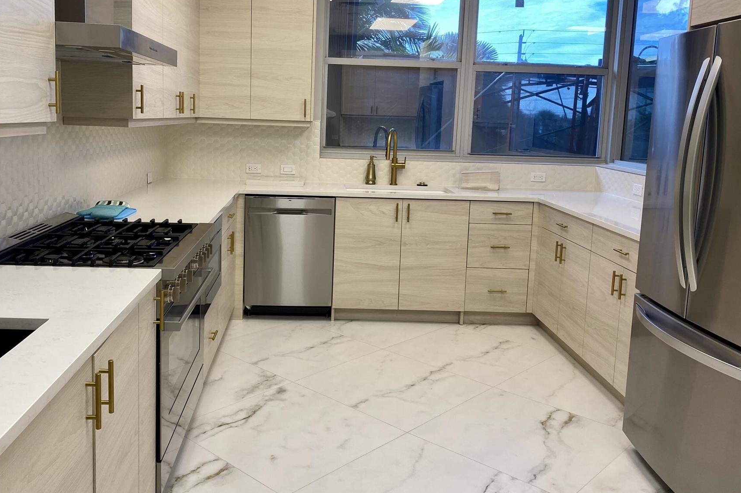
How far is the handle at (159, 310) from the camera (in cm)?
216.2
